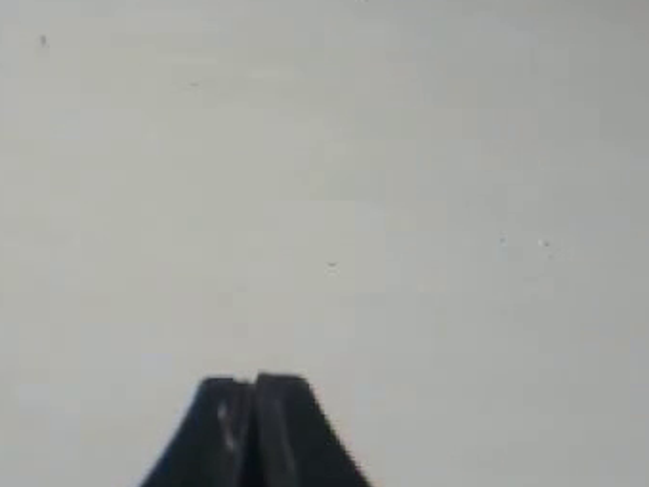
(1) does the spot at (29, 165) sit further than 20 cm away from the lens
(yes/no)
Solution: Yes.
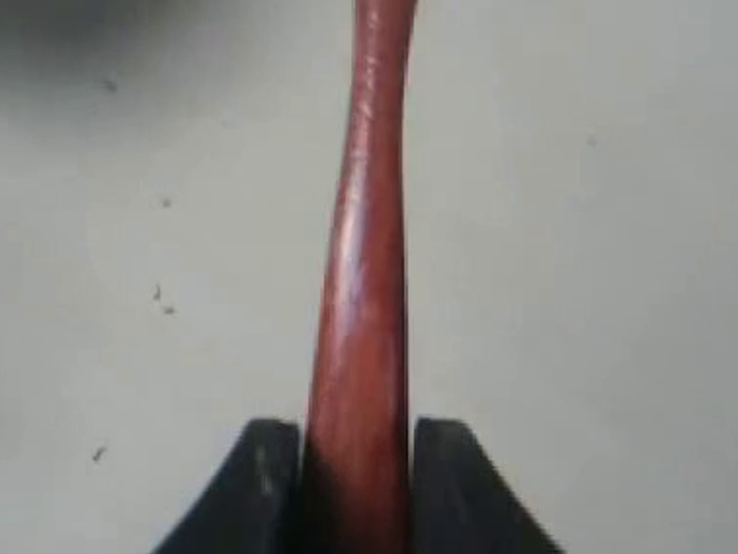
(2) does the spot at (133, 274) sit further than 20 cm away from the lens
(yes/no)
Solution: Yes.
